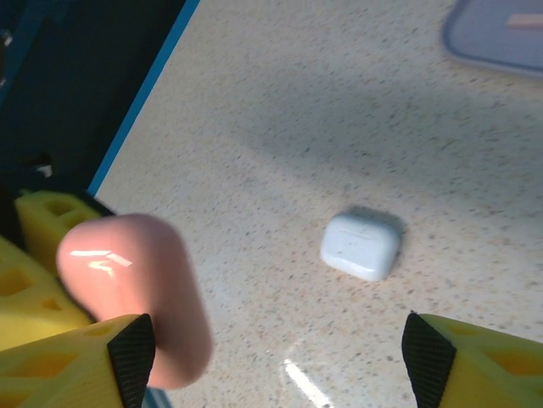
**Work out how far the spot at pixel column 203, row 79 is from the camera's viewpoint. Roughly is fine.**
From the lens, the spot at pixel column 203, row 79 is about 49cm away.

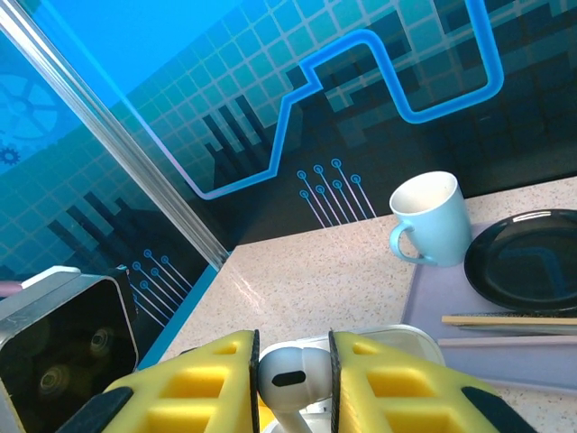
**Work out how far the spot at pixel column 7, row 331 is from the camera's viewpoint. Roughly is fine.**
From the lens, the spot at pixel column 7, row 331 is about 9cm away.

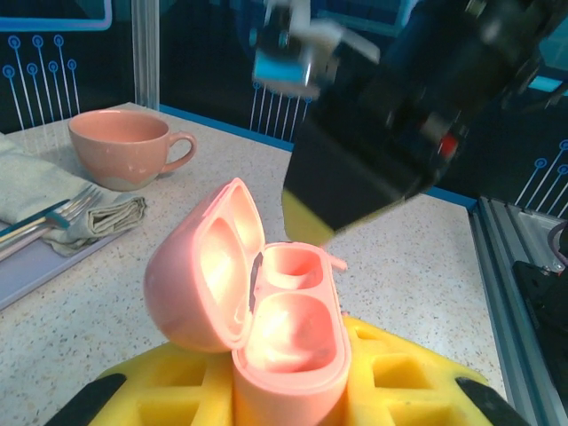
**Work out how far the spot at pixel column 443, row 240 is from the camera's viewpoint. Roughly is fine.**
From the lens, the spot at pixel column 443, row 240 is about 48cm away.

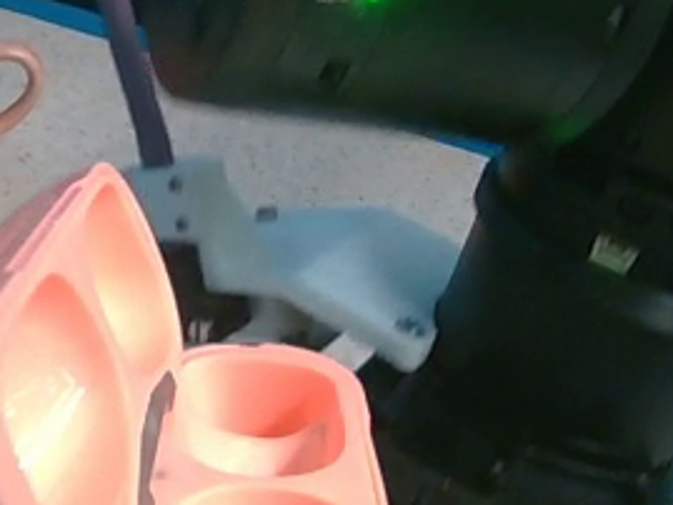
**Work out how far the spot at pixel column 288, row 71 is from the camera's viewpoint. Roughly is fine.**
From the lens, the spot at pixel column 288, row 71 is about 12cm away.

